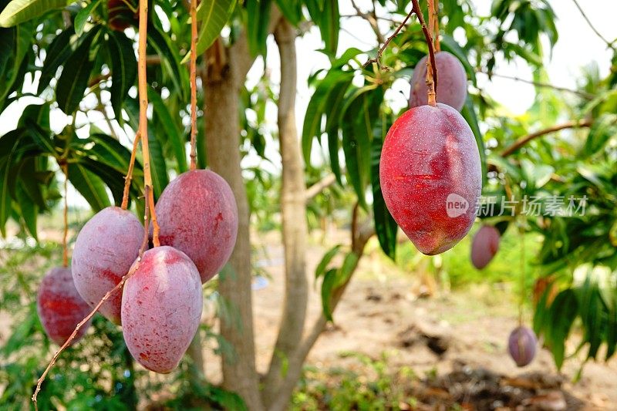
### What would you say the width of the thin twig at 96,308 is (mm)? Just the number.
4

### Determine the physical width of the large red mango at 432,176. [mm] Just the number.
88

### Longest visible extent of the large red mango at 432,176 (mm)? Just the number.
129

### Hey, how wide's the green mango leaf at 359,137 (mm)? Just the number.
55

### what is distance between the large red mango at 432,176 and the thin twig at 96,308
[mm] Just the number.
319

